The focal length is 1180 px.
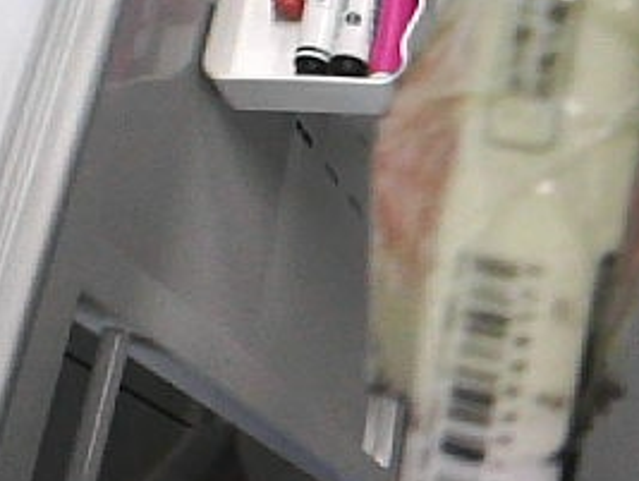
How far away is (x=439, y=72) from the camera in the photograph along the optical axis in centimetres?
10.0

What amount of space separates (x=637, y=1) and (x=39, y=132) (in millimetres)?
245

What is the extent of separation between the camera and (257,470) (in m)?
0.549

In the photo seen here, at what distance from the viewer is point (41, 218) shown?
0.307 meters

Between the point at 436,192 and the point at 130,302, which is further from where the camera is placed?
the point at 130,302

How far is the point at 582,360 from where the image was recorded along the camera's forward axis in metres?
0.091

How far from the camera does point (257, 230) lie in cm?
52.3

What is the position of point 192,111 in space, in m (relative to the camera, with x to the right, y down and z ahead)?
(-0.049, -0.050, 0.468)

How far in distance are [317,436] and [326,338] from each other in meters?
0.050

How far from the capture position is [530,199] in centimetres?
9.0

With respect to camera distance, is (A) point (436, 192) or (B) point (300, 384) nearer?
(A) point (436, 192)

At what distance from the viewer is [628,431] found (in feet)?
3.478

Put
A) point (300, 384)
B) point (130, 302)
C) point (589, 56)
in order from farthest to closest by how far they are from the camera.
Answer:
point (300, 384) → point (130, 302) → point (589, 56)

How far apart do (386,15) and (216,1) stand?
0.070m

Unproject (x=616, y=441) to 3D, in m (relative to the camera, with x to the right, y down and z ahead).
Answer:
(0.269, 0.183, 1.059)

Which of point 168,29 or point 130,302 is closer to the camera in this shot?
point 130,302

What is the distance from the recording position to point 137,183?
424mm

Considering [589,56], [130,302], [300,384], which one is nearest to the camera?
[589,56]

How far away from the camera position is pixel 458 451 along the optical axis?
0.306 feet

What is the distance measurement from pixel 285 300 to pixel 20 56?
25.4 cm

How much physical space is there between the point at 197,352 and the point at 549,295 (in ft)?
1.226

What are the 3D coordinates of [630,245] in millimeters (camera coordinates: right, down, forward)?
(24, 0, 91)
